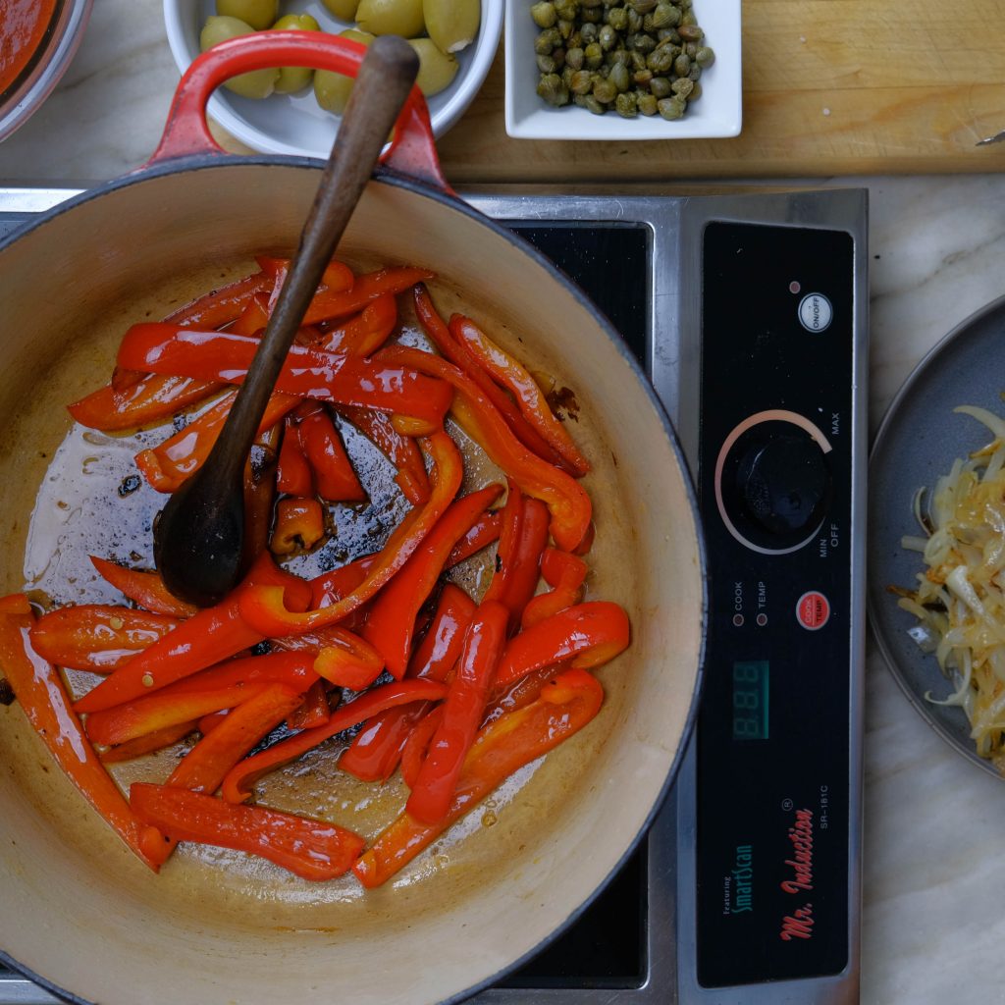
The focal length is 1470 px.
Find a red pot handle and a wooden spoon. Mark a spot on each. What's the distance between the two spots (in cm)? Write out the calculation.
Red pot handle: at (291, 52), depth ≈ 50.1 cm
Wooden spoon: at (218, 482), depth ≈ 54.6 cm
Gap across the image ≈ 14.9 cm
Depth gap = 54.6 - 50.1 = 4.5 cm
Distance = √(gap across the image² + depth gap²) = √(14.9² + 4.5²) = 15.6 cm
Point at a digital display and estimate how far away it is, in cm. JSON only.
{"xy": [750, 700], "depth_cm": 60.7}
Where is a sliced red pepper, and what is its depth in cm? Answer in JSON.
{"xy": [293, 371], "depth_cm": 58.8}
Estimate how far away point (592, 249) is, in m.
0.599
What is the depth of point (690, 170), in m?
0.637
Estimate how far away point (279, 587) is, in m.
0.591
